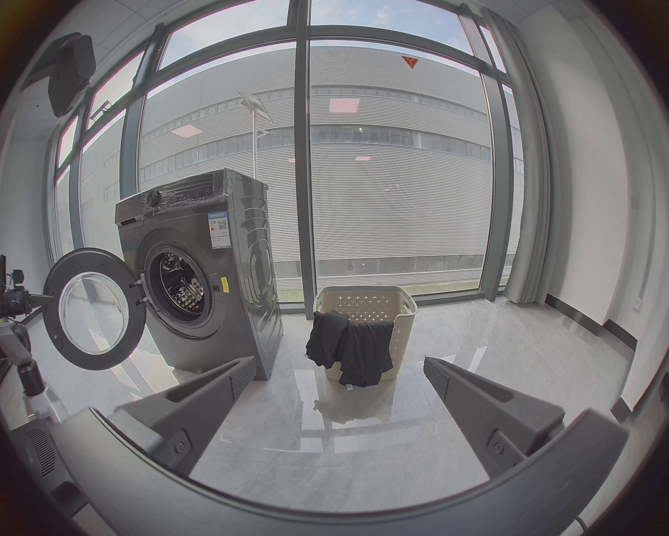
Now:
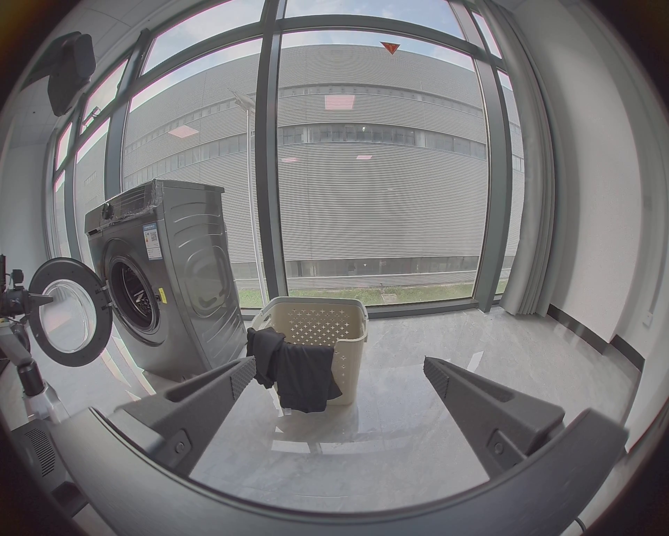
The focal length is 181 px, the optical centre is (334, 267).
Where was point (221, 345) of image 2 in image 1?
[268, 336]
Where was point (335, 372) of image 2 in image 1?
[391, 346]
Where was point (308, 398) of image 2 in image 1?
[368, 372]
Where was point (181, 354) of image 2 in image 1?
[233, 345]
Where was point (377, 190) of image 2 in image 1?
[401, 193]
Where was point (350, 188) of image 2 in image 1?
[377, 190]
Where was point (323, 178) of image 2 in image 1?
[354, 181]
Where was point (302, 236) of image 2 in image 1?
[333, 233]
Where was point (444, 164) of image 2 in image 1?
[456, 171]
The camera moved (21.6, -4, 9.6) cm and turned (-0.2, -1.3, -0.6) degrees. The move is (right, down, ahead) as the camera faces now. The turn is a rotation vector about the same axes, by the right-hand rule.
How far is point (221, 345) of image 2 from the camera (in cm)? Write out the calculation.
In image 1: (268, 336)
Lens distortion: too large to triangulate
Depth ≈ 68.2 cm
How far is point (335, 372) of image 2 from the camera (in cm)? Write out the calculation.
In image 1: (391, 346)
Lens distortion: too large to triangulate
Depth ≈ 52.4 cm
